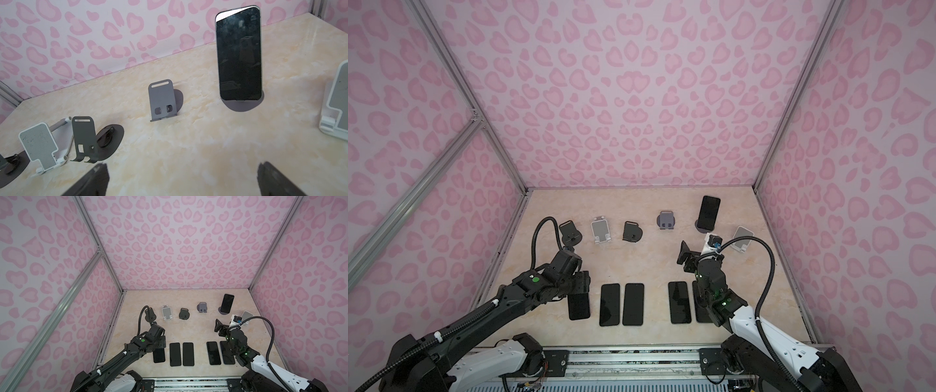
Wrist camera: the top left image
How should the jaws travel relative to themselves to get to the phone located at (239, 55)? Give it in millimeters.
100 to the right, 6 up, 193 forward
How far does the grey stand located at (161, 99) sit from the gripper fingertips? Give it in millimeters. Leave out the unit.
261
